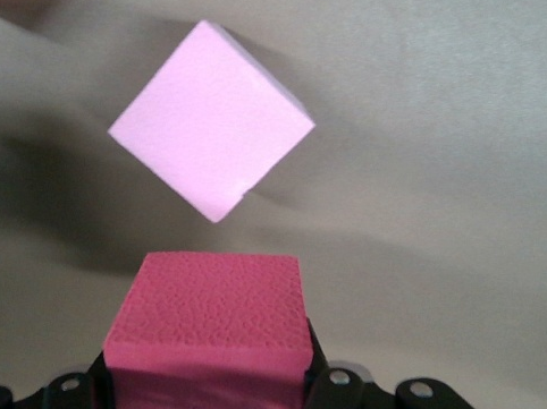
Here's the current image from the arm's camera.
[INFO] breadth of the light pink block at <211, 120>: 0.06 meters
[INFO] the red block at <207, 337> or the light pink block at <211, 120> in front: The red block
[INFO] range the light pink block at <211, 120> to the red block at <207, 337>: 0.08 meters
